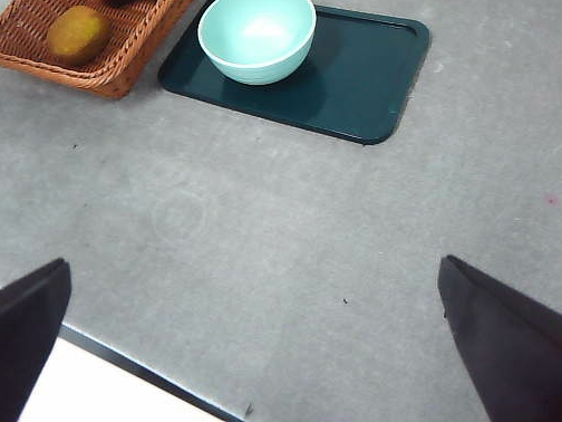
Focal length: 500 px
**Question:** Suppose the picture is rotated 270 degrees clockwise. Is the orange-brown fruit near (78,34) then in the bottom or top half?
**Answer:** Bottom

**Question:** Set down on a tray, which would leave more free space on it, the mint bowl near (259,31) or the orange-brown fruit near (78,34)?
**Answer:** The orange-brown fruit

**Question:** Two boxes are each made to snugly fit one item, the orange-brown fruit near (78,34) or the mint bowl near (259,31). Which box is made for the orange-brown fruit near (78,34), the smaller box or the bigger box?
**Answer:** The smaller box

